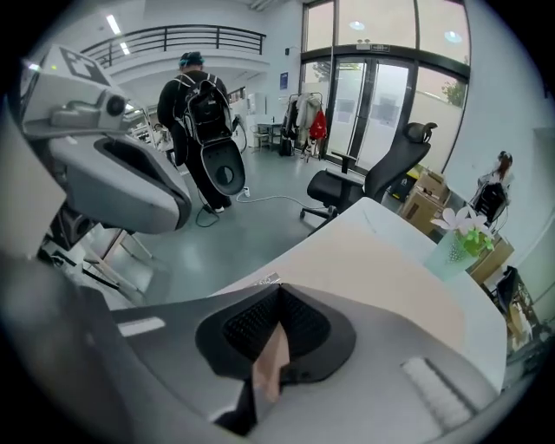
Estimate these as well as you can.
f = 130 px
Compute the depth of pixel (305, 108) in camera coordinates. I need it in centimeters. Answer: Estimated at 205.4 cm.
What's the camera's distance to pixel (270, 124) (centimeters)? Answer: 287.5 cm or so.
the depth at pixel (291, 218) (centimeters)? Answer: I'd say 134.7 cm.
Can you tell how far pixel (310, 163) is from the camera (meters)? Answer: 2.569 m, roughly.
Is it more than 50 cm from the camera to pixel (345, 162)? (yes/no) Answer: yes
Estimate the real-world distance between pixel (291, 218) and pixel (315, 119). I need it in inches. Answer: Close to 84.0 in.
